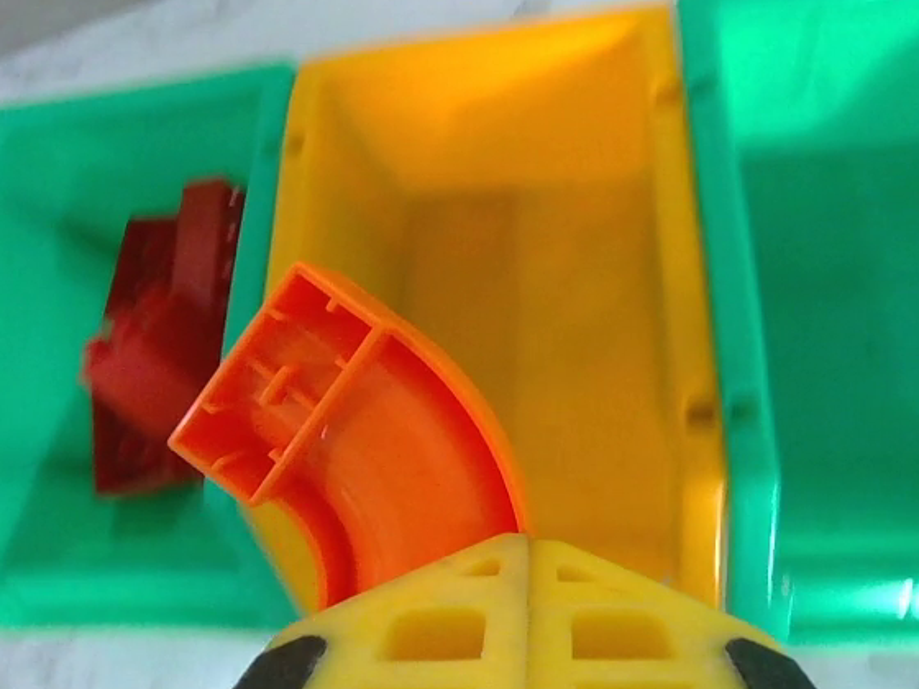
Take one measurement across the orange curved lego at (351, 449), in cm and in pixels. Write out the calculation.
Physical size ~ 3.5 cm
Edge pixels: (286, 511), (447, 360)
Apparent size = sqrt((447 - 286)**2 + (511 - 360)**2) = 221 px
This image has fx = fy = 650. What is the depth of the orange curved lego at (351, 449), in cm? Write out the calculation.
Distance = focal length * physical size / apparent size = 650 * 3.5 / 221 = 10.3 cm
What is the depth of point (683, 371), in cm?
15.4
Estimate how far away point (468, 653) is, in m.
0.070
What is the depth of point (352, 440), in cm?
10.0
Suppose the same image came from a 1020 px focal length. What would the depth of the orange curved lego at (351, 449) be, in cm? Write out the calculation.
Distance = focal length * physical size / apparent size = 1020 * 3.5 / 221 = 16.2 cm
